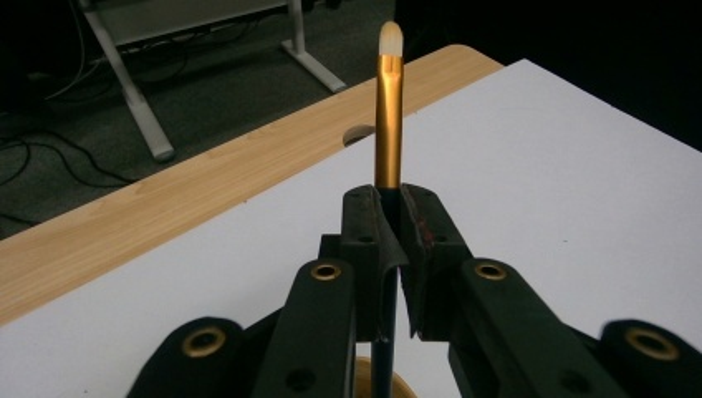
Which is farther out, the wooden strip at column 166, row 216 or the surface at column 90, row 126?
The surface at column 90, row 126.
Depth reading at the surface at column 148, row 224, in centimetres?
~31.4 cm.
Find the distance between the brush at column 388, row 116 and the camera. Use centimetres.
~11.7 cm.
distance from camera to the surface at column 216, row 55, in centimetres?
~170.9 cm.
